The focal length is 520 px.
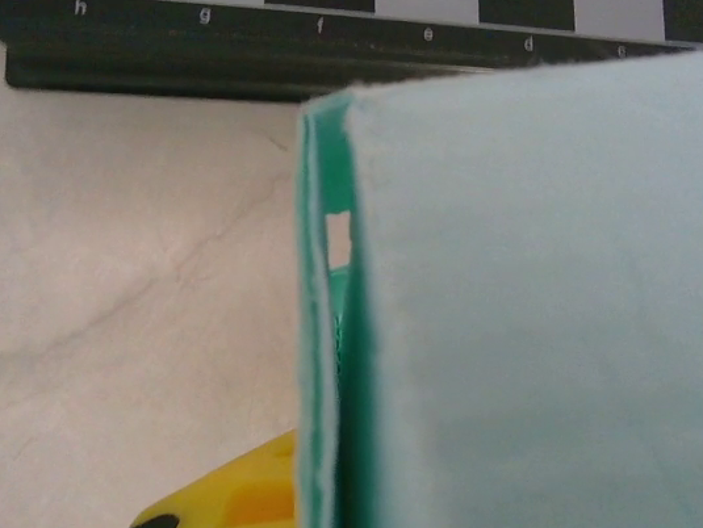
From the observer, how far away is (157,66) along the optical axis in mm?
196

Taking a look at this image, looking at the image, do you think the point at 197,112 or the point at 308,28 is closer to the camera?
the point at 308,28

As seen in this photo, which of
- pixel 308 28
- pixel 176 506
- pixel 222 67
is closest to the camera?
pixel 176 506

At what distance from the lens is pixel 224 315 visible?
20.6 centimetres

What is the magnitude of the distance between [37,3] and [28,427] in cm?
14.9

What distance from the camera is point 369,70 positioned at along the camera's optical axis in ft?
0.615

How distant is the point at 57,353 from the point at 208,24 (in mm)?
133

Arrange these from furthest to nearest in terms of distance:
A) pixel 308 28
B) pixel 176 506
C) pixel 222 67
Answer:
1. pixel 222 67
2. pixel 308 28
3. pixel 176 506

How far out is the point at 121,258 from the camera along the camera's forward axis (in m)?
0.201

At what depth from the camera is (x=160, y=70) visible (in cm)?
19.8

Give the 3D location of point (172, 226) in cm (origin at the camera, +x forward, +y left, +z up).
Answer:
(20.5, 7.1, 1.5)

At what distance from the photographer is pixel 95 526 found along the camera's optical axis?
0.191 m

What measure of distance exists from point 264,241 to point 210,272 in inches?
0.98

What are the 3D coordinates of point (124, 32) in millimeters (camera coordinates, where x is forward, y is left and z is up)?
(169, 75, 77)

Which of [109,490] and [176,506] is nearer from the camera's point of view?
[176,506]

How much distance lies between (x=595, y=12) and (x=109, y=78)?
192 mm

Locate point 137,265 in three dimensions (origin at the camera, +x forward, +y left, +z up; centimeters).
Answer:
(20.2, 8.4, -0.1)

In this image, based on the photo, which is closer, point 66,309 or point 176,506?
point 176,506

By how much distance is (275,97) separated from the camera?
21.4cm

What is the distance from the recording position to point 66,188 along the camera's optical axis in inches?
7.86

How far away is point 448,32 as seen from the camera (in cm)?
18.9

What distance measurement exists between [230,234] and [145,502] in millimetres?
108

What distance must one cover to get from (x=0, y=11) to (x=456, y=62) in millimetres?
153
